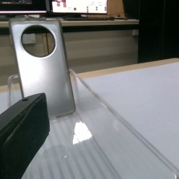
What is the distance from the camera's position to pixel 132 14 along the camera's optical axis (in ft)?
7.146

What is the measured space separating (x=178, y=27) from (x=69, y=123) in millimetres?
1568

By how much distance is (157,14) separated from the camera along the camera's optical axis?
1410 mm

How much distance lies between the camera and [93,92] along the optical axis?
0.225m

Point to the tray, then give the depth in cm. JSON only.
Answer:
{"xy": [103, 152], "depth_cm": 22.5}

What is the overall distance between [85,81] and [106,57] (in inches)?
55.37

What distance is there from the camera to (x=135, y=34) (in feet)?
6.228

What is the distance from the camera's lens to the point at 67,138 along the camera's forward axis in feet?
0.848

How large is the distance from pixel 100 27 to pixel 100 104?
114.3 centimetres

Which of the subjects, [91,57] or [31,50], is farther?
[91,57]

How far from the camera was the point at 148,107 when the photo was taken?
0.329 metres

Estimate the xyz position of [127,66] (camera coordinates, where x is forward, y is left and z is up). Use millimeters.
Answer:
(638, -142, 87)

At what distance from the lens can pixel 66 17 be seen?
1780 millimetres

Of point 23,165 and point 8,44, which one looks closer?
point 23,165

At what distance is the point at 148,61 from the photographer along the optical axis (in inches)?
62.10

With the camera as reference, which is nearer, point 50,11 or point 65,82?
point 65,82

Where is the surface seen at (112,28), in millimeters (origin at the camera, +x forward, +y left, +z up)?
(1295, -178, 459)

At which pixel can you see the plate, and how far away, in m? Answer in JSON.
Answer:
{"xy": [102, 135], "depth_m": 0.225}

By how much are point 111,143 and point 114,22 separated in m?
1.268
